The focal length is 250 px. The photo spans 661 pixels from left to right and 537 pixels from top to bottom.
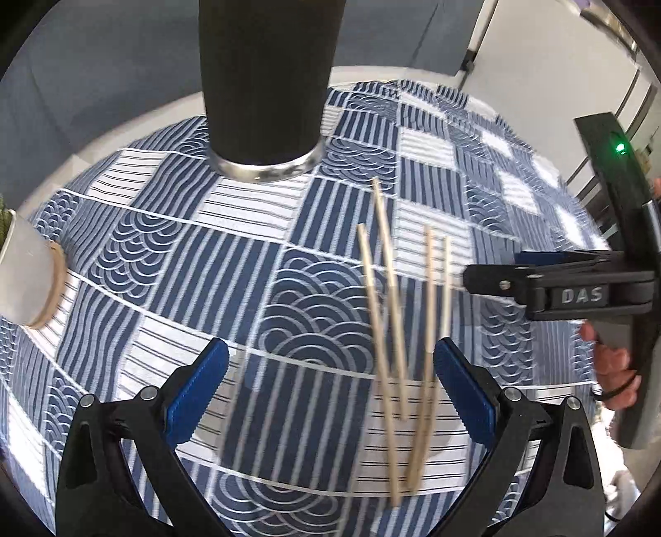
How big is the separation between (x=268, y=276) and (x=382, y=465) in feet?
0.444

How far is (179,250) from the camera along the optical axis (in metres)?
0.155

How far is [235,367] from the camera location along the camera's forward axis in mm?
127

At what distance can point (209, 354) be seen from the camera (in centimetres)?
9.2

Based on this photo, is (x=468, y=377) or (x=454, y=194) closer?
(x=468, y=377)

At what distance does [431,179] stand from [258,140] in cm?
17.0

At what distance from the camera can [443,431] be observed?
0.404 ft

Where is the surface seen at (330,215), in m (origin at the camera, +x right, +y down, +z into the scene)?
(0.000, -0.041, 0.189)

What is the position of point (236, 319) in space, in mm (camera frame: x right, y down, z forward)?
(-55, 29, 141)

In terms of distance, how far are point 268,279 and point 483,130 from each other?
45.5cm

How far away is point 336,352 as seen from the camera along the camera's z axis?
0.141m

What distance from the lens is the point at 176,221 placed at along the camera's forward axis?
0.544ft

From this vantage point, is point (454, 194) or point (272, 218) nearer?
point (272, 218)

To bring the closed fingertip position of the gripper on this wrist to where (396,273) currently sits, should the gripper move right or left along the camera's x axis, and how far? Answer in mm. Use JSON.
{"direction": "right", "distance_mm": 46}

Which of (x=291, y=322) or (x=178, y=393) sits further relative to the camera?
(x=291, y=322)

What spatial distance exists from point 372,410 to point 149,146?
31.5 cm

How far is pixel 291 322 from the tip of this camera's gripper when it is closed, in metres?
0.027

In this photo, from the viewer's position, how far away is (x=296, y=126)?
173 millimetres

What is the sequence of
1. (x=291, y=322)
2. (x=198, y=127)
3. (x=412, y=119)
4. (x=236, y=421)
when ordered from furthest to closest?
(x=412, y=119)
(x=198, y=127)
(x=291, y=322)
(x=236, y=421)

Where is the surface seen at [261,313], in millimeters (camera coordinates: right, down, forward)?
(-40, 26, 145)

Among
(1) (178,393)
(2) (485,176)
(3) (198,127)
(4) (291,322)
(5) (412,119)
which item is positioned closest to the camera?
(1) (178,393)

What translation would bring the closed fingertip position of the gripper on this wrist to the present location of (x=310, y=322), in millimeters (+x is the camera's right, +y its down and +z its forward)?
(-12, -3, 17)

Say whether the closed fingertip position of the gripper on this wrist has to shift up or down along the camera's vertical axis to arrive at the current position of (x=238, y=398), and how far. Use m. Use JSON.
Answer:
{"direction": "down", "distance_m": 0.035}

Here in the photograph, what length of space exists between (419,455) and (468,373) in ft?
0.262

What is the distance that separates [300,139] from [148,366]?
7.75 inches

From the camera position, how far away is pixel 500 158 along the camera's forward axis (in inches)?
12.16

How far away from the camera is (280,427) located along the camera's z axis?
0.378 feet
